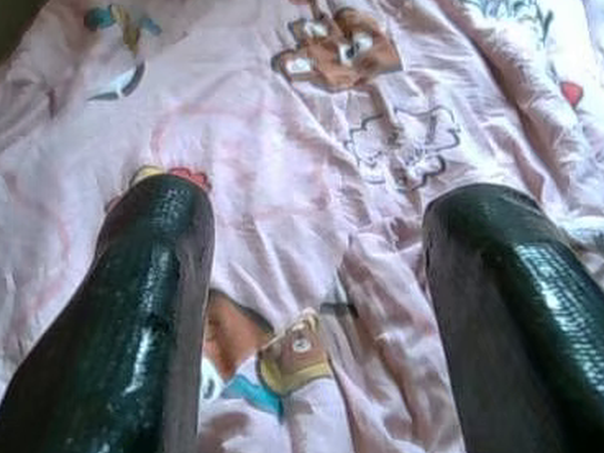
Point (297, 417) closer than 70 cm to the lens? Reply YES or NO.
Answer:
YES.
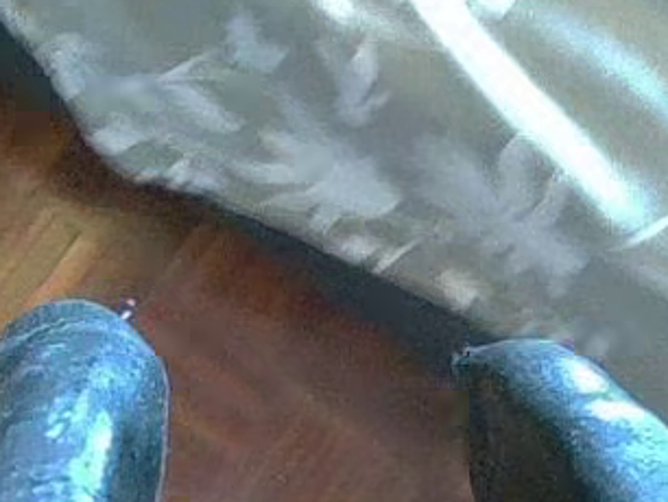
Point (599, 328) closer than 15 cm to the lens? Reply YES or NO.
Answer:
NO.
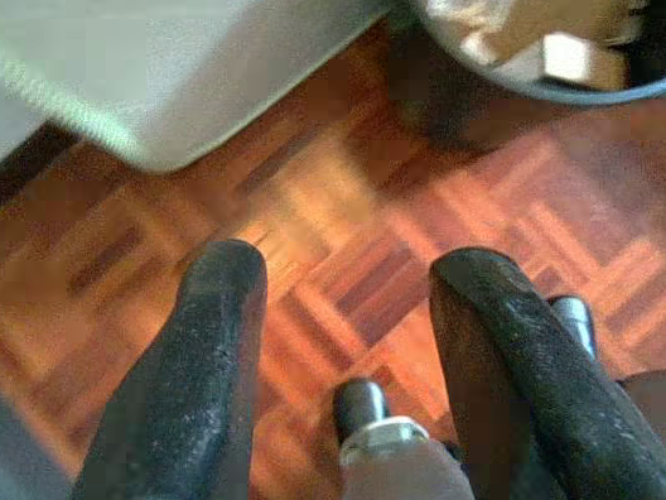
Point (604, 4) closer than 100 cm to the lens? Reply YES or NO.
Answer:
YES.
